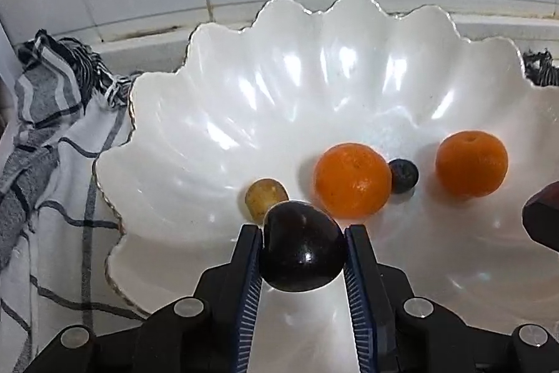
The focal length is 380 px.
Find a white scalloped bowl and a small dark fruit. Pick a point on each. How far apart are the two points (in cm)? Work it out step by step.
White scalloped bowl: at (263, 98), depth ≈ 27.1 cm
Small dark fruit: at (305, 250), depth ≈ 11.0 cm
Gap in the image plane ≈ 6.8 cm
Depth gap = 27.1 - 11.0 = 16.1 cm
Total distance = √(gap in the image plane² + depth gap²) = √(6.8² + 16.1²) = 17.5 cm
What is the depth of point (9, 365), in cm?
15.3
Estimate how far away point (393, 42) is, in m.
0.29
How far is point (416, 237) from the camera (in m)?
0.22
